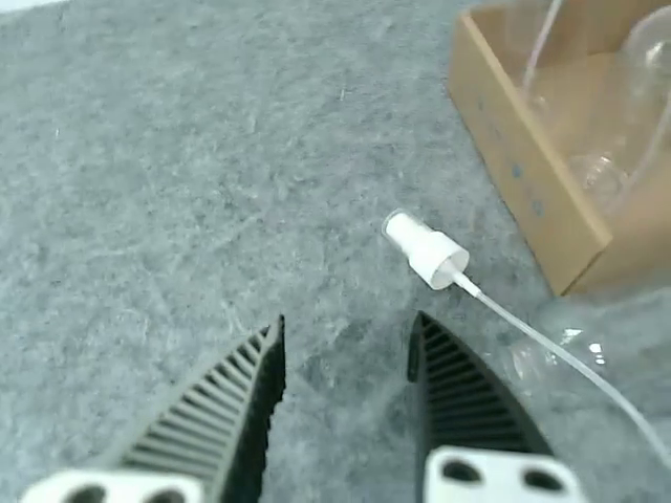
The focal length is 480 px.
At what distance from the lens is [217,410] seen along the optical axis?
0.092 metres

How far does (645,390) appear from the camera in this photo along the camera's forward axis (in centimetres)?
19.1

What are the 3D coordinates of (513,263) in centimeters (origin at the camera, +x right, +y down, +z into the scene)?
(8.6, 0.6, 22.3)

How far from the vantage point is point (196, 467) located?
3.10 inches

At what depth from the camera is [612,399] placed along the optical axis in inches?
7.48

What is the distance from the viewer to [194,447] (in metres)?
0.083

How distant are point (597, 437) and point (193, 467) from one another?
16.9 centimetres

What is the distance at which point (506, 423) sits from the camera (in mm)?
83

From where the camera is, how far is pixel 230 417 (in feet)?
0.297

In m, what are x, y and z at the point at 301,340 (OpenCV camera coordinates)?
(-0.012, 0.039, 0.208)

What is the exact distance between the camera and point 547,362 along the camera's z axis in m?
0.198

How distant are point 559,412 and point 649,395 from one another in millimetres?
37

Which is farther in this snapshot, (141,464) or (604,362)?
(604,362)

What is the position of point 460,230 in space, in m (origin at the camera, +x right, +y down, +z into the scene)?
(0.064, -0.010, 0.232)

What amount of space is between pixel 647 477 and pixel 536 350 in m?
0.059

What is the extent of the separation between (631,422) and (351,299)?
0.121 metres

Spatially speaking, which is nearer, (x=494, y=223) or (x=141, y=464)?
(x=141, y=464)

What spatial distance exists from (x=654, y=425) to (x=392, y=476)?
10.4cm

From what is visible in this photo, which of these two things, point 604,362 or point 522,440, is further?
point 604,362

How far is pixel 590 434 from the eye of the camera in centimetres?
18.6

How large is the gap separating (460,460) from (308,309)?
5.71 inches
